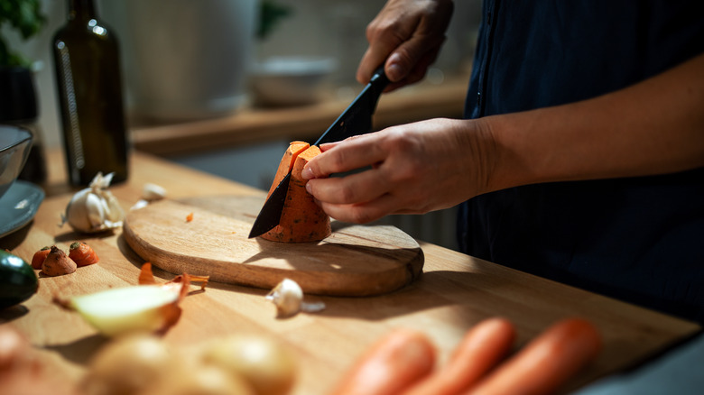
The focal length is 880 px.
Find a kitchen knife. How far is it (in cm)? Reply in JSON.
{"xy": [334, 133], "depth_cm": 85.6}
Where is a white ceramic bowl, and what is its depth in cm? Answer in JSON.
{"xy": [290, 80], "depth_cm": 154.0}
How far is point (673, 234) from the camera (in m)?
0.797
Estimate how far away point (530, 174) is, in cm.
75.6
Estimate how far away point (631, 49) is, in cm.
78.0
